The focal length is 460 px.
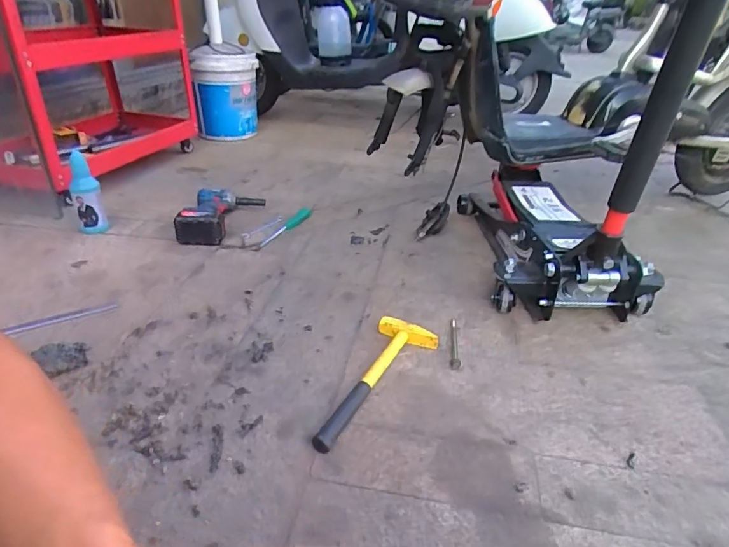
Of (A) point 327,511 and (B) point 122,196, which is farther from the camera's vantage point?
(B) point 122,196

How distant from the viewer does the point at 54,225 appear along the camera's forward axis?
1169mm

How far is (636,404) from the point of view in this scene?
2.376ft

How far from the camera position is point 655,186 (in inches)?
54.49

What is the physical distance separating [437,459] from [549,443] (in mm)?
166

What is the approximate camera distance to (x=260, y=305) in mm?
936

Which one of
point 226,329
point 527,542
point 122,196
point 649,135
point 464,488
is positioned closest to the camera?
point 527,542

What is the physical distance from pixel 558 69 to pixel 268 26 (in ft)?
4.172

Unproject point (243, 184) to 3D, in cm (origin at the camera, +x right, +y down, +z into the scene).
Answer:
(-38.7, -28.3, 148.2)

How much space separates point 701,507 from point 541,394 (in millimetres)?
238

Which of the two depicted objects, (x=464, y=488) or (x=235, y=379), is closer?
(x=464, y=488)

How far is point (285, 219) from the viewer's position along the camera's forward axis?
1.288 meters

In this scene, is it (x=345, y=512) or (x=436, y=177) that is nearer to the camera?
(x=345, y=512)

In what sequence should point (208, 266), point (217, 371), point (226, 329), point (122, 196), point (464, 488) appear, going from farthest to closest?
point (122, 196)
point (208, 266)
point (226, 329)
point (217, 371)
point (464, 488)

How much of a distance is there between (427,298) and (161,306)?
55.1cm

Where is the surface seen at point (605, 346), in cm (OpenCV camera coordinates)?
(43.7, 13.3, 84.1)

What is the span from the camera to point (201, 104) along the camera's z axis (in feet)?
6.028

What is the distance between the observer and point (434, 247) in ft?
3.776

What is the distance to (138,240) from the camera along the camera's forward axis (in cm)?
116.6

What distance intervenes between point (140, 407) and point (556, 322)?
2.456ft

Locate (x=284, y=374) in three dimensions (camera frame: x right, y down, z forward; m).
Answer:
(-0.135, 0.169, 0.776)

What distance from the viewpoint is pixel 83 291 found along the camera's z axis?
95.2 cm

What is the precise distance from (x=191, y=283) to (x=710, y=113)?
128.5cm
